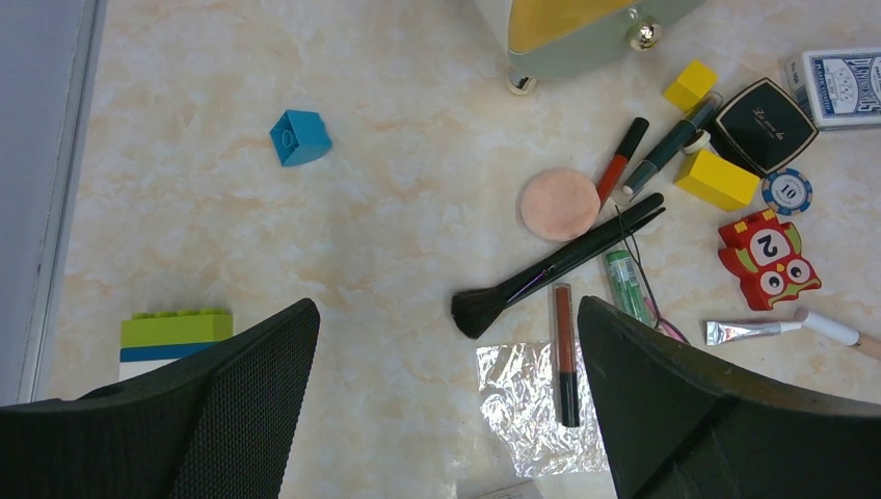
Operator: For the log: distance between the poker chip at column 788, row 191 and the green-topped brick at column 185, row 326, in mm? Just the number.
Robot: 471
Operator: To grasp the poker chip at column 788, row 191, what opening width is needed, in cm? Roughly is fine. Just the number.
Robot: 4
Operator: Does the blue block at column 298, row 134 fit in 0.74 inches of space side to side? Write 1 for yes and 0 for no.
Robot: 0
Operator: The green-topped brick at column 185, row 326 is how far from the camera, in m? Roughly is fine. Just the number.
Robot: 0.31
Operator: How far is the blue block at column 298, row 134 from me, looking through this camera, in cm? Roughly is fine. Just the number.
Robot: 33
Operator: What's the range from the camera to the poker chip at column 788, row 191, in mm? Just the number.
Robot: 360
